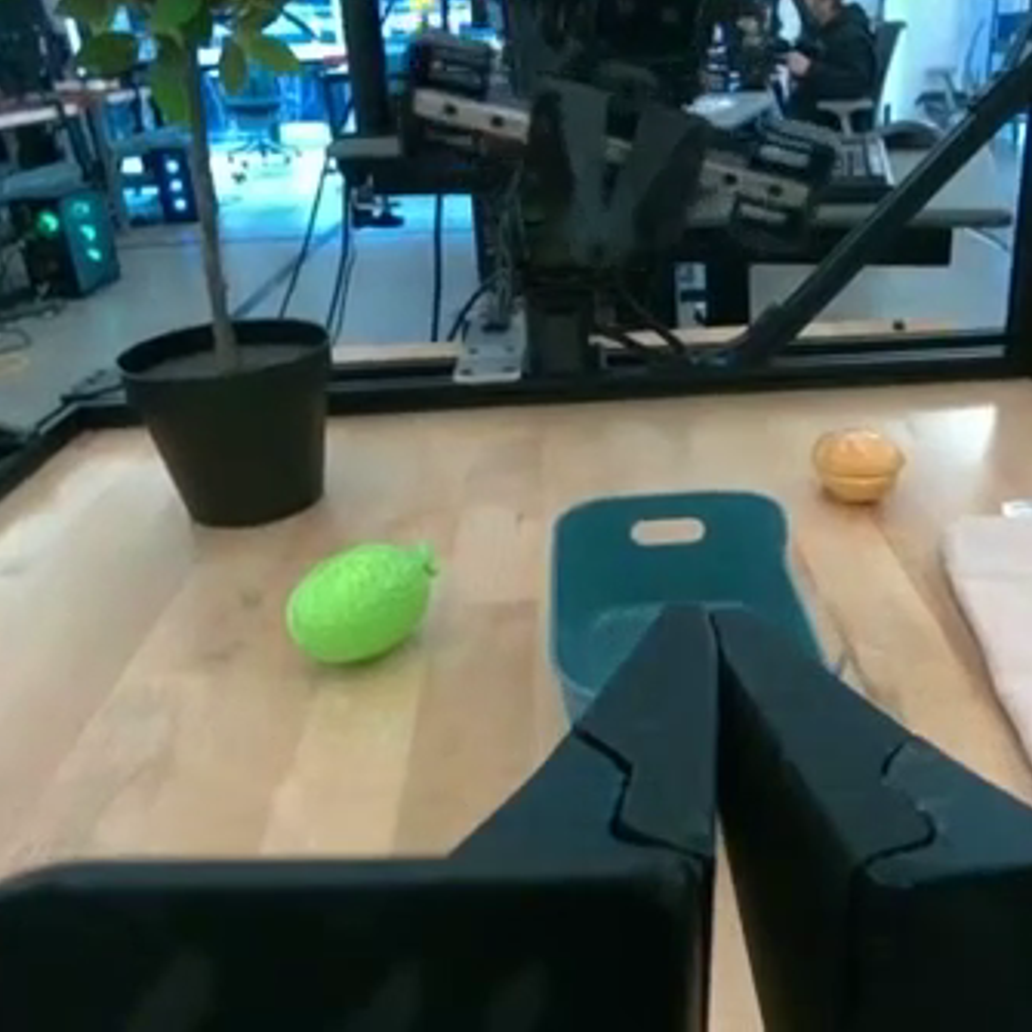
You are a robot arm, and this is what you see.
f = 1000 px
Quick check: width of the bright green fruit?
Approx. 6 cm.
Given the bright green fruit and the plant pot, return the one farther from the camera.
The plant pot.
